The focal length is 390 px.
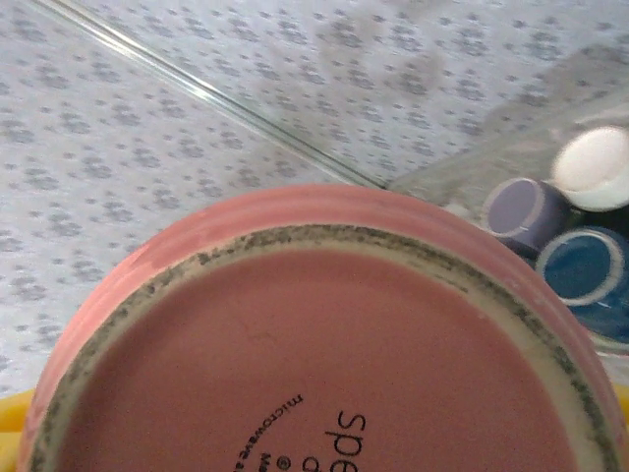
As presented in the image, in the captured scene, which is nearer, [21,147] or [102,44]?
[21,147]

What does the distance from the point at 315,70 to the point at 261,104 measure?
0.186m

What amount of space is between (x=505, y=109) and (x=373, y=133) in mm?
248

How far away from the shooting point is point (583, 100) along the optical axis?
1.714ft

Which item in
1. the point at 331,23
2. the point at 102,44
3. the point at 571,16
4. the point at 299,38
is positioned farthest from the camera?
the point at 102,44

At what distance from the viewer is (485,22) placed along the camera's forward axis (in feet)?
1.536

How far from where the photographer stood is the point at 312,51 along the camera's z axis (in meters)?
0.609

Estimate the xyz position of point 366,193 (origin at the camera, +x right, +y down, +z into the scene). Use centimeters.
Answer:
(0.8, -0.7, 6.2)

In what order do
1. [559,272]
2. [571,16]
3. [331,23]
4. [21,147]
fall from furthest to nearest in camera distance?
[21,147] > [331,23] > [571,16] > [559,272]

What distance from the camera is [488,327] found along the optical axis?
0.183 ft

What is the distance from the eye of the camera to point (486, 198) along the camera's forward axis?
0.595m

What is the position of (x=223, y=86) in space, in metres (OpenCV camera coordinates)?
(-0.187, -0.305, 0.775)

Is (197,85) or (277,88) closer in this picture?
(277,88)

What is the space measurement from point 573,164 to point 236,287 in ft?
1.317

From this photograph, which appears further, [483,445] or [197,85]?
[197,85]

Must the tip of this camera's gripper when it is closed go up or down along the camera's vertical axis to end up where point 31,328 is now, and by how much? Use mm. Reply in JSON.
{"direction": "down", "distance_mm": 115}

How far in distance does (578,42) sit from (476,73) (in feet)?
0.405

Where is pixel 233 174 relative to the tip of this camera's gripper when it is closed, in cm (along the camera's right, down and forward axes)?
(-17.3, -16.4, 70.6)

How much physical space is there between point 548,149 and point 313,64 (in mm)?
384

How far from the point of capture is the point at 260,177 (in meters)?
0.824

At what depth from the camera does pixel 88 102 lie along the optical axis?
0.696 m

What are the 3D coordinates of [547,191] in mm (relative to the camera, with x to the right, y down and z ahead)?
(244, -48, 401)

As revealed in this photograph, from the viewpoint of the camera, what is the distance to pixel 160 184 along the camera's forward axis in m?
0.734

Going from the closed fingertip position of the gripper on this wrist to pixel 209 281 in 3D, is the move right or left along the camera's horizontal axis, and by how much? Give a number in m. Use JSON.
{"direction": "left", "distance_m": 0.016}

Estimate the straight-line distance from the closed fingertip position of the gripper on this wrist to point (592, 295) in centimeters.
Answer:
31.5

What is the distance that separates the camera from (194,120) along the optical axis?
2.549 feet

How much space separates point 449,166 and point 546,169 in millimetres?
214
